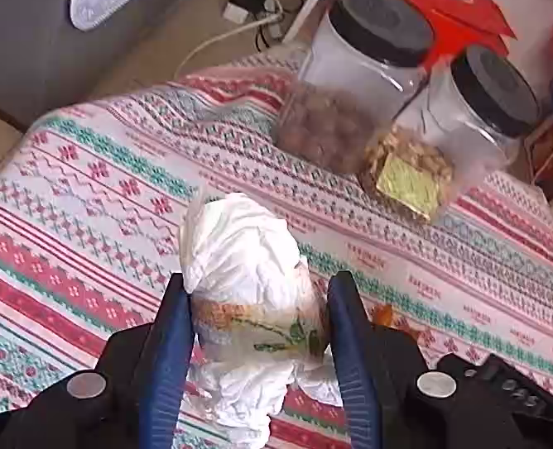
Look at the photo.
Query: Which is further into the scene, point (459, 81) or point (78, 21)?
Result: Point (78, 21) is farther.
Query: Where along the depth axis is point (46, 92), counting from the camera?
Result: I'd say 22.1 inches.
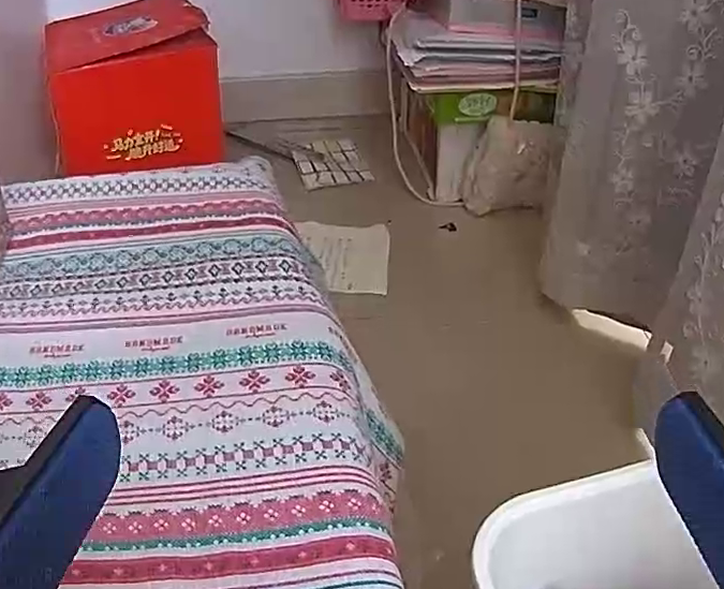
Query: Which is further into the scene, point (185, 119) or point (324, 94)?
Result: Point (324, 94) is farther.
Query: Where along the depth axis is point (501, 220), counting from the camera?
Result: I'd say 41.3 inches.
